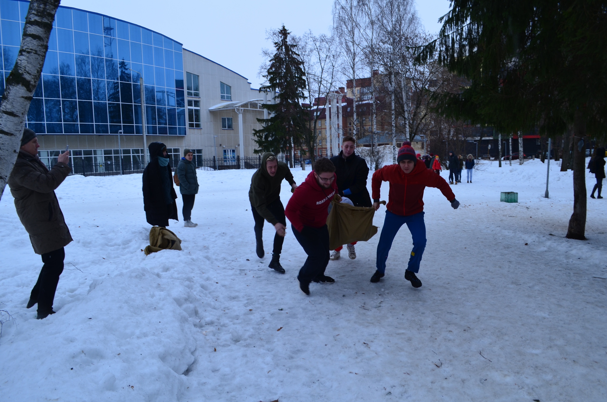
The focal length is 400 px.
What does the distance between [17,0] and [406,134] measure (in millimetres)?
34279

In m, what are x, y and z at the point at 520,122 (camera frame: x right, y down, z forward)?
(4.24, -1.53, 7.81)

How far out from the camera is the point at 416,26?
2628 centimetres

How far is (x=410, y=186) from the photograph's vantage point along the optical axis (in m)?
5.35

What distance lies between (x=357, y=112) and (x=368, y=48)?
7.47m

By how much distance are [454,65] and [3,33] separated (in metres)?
39.5

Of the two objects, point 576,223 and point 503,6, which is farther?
point 576,223

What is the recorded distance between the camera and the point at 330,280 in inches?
225

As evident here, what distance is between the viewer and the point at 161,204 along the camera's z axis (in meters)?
7.71

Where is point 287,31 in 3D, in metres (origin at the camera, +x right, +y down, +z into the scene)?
(-1.32, -13.52, 31.92)

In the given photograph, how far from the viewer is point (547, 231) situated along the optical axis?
8.98 metres

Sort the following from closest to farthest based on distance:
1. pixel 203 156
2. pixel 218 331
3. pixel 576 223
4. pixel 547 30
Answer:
pixel 218 331 → pixel 547 30 → pixel 576 223 → pixel 203 156

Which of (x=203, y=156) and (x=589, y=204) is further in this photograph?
(x=203, y=156)

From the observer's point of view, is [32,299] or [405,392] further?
[32,299]

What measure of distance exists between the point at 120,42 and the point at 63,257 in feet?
137

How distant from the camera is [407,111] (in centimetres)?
2591

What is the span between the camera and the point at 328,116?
4122 centimetres

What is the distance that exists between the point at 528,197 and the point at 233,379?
52.9ft

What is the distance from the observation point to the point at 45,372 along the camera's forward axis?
9.14 ft

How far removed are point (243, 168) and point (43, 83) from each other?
61.6ft

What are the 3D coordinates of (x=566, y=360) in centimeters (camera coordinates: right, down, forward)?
(228, 138, 346)

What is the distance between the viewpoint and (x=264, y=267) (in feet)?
21.8

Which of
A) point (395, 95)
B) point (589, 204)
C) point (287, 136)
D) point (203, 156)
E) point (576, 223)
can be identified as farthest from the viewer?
point (203, 156)
